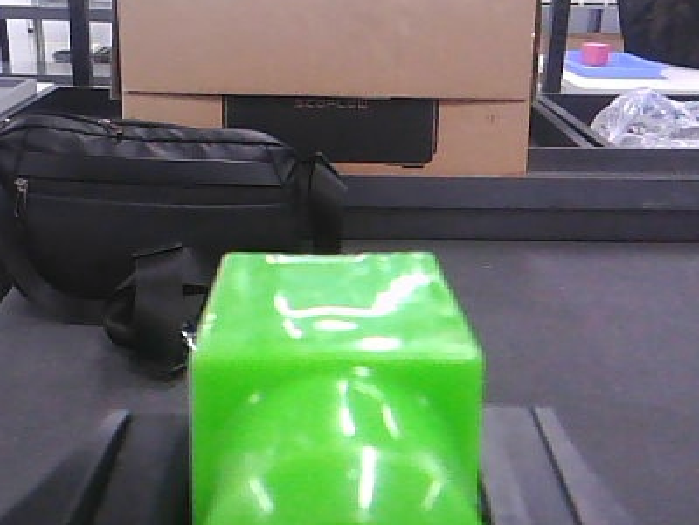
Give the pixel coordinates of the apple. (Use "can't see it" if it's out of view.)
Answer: can't see it
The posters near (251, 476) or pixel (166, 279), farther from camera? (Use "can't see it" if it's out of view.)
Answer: can't see it
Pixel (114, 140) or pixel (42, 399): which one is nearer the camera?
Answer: pixel (42, 399)
